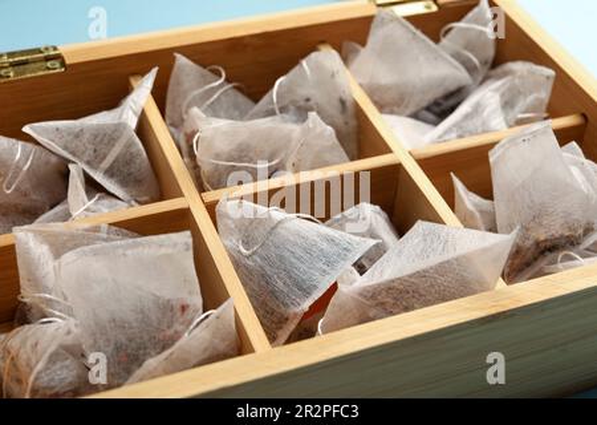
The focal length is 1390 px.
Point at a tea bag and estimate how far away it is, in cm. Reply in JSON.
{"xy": [421, 274], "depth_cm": 38.8}
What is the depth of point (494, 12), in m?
0.50
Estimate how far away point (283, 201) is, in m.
0.43
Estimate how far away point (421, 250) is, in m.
0.40
